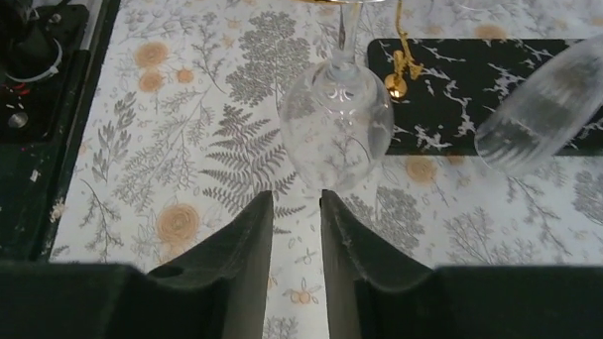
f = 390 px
Q1. Which vertical edge of the picture, left or right, is nearest to the floral cloth @ (x=181, y=146)?
A1. left

Q2. For someone standing in front of the camera and facing it, is the floral cloth @ (x=181, y=146) to their left or right?
A2. right

